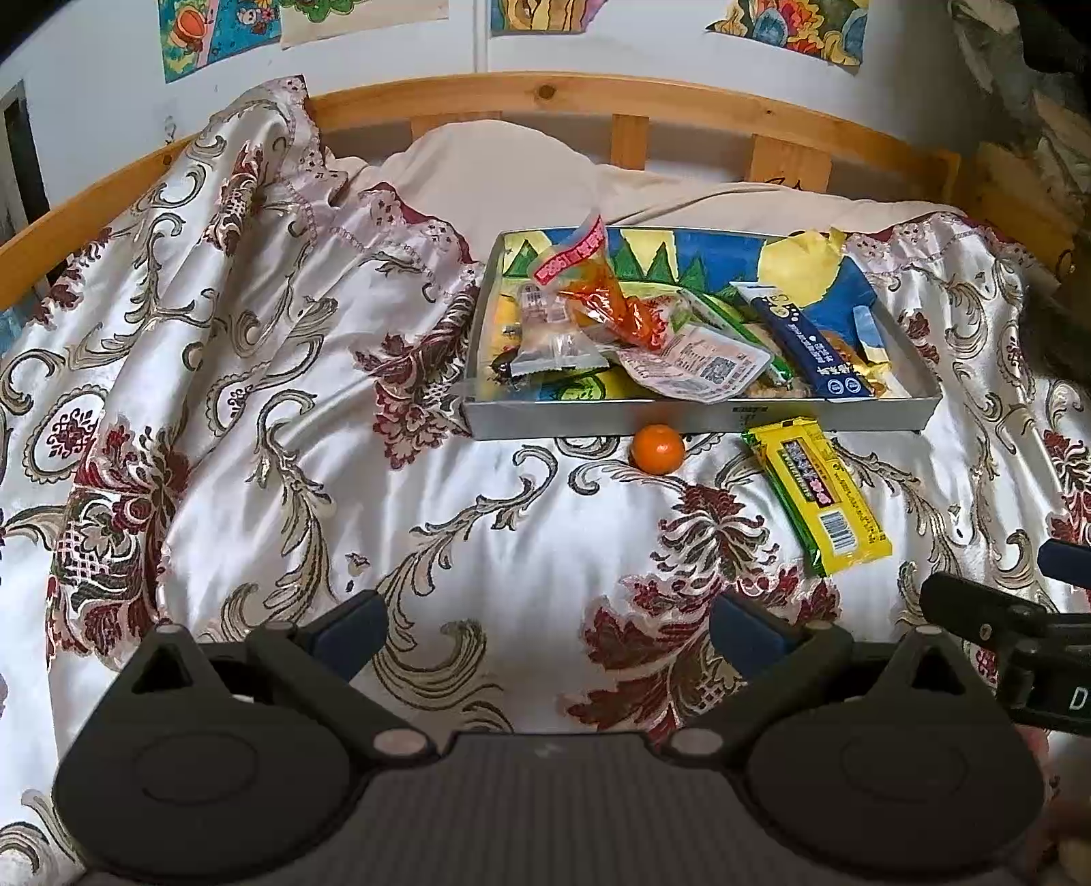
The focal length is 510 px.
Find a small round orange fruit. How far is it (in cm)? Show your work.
Position in the image: (656, 447)
Opposite edges: (631, 449), (684, 449)
Span in the image = 684 − 631 = 53 px
True span ≈ 3.4 cm
Distance = focal length × true span / span in the image = 510 × 3.4 / 53 = 32.7 cm
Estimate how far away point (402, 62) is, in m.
0.51
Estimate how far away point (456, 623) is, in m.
0.23
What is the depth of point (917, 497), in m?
0.28
